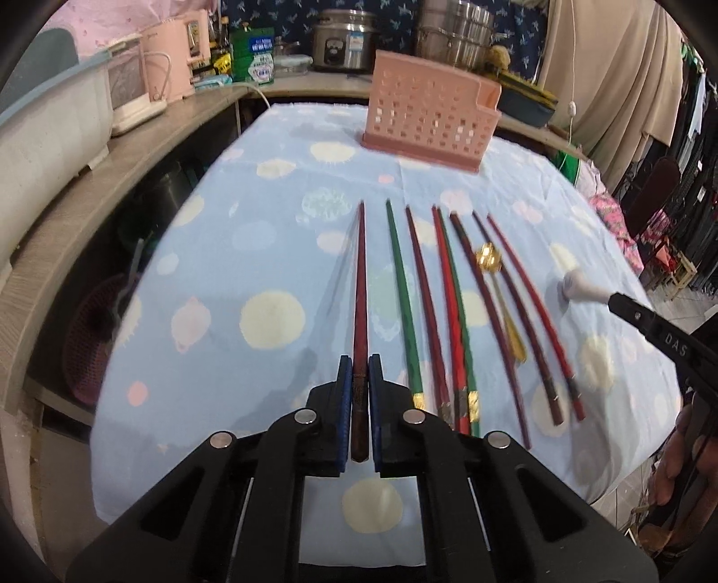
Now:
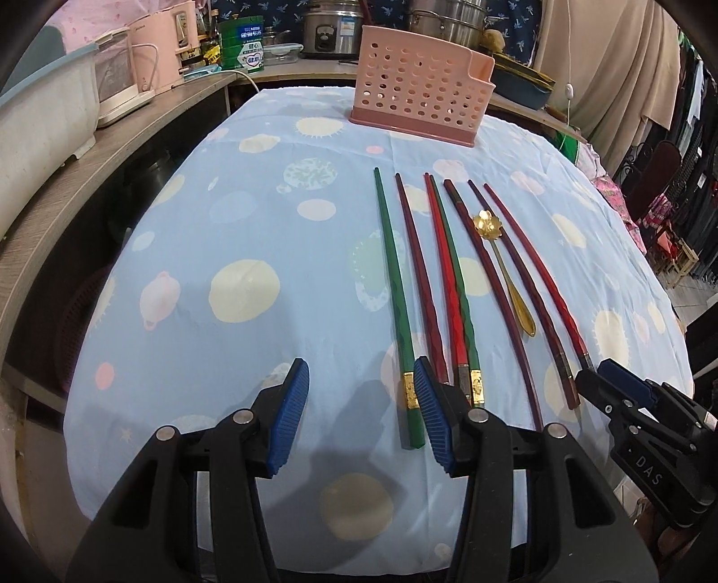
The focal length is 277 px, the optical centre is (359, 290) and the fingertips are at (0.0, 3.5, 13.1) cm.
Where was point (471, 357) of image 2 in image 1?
[470, 381]
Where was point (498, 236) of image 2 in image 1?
[497, 268]
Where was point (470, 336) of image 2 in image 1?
[469, 363]
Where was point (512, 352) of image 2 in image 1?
[506, 377]
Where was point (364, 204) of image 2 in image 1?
[377, 237]
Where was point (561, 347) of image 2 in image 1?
[549, 371]
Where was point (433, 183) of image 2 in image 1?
[440, 216]
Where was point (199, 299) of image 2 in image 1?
[229, 325]
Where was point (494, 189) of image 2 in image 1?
[496, 219]
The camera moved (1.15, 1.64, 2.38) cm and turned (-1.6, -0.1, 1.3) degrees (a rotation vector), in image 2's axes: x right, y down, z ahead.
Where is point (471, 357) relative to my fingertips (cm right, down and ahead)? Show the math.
Match in image 1: (470, 381)
Lens distortion: too large to triangulate
Estimated depth ≈ 14.7 cm
Right of the camera ≈ 6.5 cm
Down from the camera ≈ 3.8 cm
Offset = (right, down, depth) - fingertips = (6.5, 3.8, 14.7) - (0.0, 3.5, 13.1) = (6.5, 0.3, 1.6) cm
Would the fingertips close on that exact spot? no
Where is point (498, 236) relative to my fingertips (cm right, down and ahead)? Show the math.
Match in image 1: (497, 268)
Lens distortion: too large to triangulate
Estimated depth ≈ 21.5 cm
Right of the camera ≈ 12.0 cm
Down from the camera ≈ -4.8 cm
Offset = (right, down, depth) - fingertips = (12.0, -4.8, 21.5) - (0.0, 3.5, 13.1) = (12.0, -8.3, 8.4) cm
Would the fingertips close on that exact spot? no
